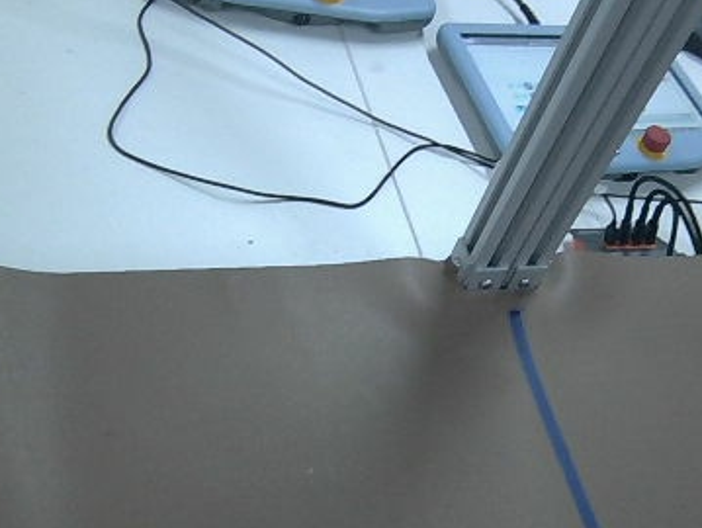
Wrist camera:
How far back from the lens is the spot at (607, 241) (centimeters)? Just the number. 83.7
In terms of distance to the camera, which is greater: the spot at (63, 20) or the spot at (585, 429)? spot at (63, 20)
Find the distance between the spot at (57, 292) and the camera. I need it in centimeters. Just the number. 57.0
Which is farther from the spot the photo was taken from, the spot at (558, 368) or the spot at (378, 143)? spot at (378, 143)
